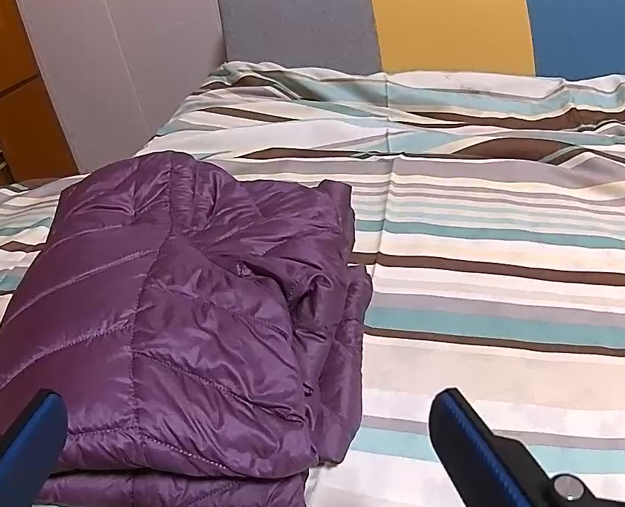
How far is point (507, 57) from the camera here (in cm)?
90.4

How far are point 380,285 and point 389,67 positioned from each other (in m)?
0.77

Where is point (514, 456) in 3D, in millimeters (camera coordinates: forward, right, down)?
(82, 46, 43)

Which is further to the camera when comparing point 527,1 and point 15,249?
point 527,1

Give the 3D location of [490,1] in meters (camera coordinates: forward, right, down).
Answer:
(0.859, 0.439, -0.586)

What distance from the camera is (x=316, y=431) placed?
0.23 metres

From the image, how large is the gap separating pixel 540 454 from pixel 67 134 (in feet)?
6.38

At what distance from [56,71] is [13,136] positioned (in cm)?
33.7

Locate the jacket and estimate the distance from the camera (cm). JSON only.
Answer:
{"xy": [189, 323], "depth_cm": 22.0}

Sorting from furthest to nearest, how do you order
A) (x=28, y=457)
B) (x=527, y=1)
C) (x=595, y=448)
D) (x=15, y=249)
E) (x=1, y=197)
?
(x=527, y=1)
(x=1, y=197)
(x=15, y=249)
(x=595, y=448)
(x=28, y=457)

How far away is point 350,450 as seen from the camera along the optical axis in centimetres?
23.8

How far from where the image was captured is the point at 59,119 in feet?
5.23

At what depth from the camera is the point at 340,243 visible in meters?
0.28

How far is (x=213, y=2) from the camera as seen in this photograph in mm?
1240

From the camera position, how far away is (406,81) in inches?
36.66

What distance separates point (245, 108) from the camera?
0.84m

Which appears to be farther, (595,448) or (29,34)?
(29,34)

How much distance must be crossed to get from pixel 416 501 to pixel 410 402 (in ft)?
0.23

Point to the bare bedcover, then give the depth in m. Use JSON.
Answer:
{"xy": [569, 330], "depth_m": 0.290}
